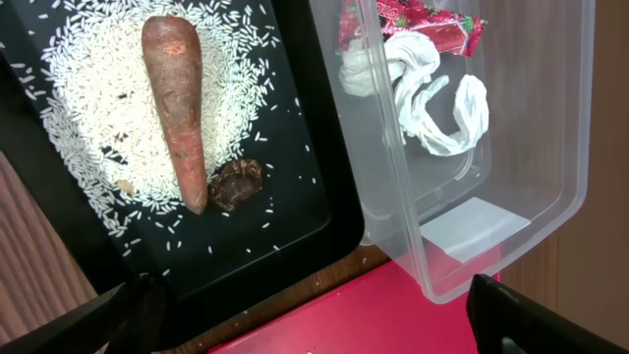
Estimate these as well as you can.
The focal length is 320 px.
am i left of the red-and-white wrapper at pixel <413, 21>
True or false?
true

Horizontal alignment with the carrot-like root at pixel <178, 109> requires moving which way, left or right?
left

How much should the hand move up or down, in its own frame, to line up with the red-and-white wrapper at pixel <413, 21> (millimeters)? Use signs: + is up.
+73

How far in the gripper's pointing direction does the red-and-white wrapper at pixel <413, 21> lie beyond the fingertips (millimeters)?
212

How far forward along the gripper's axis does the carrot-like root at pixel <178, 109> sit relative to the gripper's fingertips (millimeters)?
120

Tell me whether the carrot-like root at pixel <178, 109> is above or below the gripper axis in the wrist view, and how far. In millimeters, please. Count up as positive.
+25

